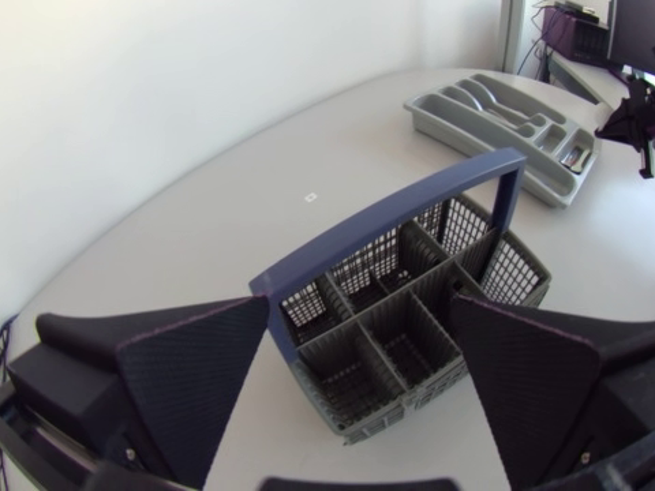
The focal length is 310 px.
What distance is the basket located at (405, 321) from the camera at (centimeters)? 29.4 cm
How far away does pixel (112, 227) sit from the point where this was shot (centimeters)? 55.5 cm
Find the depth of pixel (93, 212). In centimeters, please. 51.0 cm
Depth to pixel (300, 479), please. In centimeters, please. 25.3 cm
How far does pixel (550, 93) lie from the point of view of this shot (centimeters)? 63.0 cm
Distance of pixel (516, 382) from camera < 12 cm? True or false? true
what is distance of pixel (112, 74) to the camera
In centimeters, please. 39.1 cm
